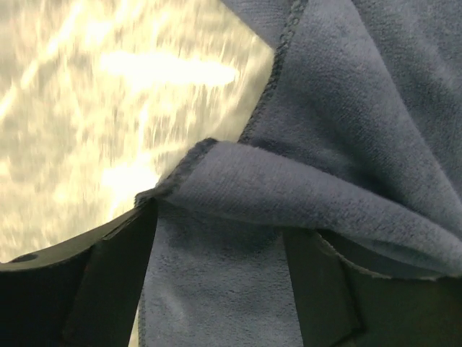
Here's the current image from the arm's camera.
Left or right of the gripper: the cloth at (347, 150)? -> Right.
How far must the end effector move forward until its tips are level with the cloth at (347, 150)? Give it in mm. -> 12 millimeters.
